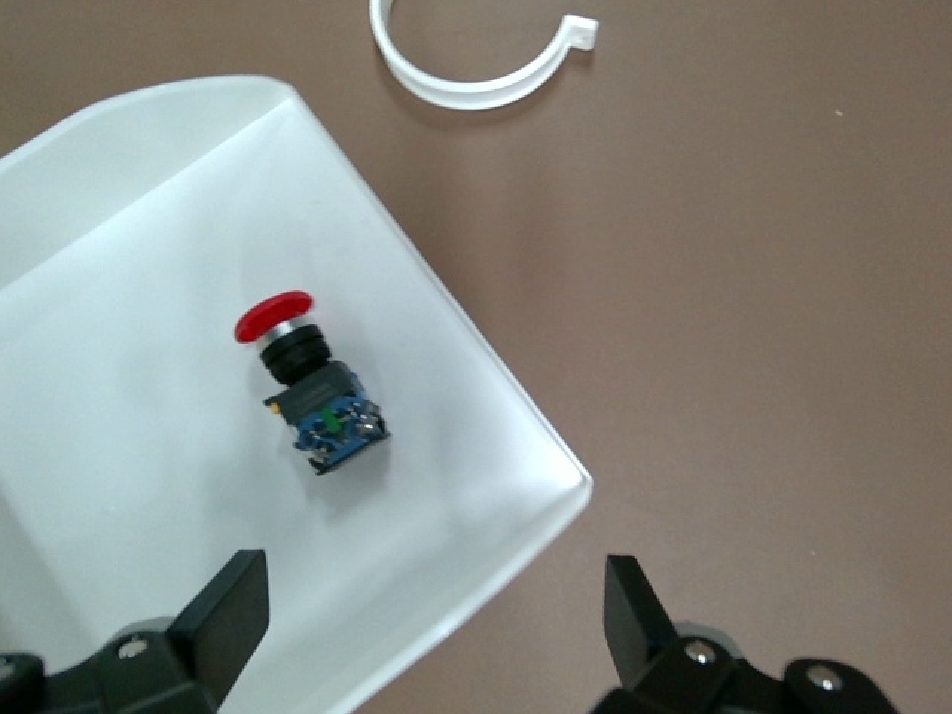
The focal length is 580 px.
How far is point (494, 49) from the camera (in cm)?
45.1
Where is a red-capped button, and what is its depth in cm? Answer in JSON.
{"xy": [292, 304], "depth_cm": 25.6}
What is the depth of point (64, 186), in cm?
28.0
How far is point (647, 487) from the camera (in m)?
0.398
